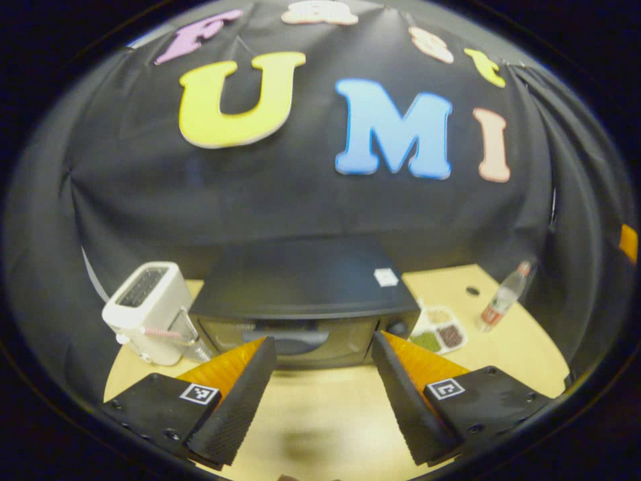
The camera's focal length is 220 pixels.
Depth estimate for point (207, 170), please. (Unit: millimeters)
505 mm.
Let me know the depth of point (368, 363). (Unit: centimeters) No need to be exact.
34 cm.
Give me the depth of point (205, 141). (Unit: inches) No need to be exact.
19 in.
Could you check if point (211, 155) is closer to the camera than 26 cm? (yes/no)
No.
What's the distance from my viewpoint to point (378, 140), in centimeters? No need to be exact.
53 cm.
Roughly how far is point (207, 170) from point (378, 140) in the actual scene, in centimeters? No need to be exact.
49 cm.
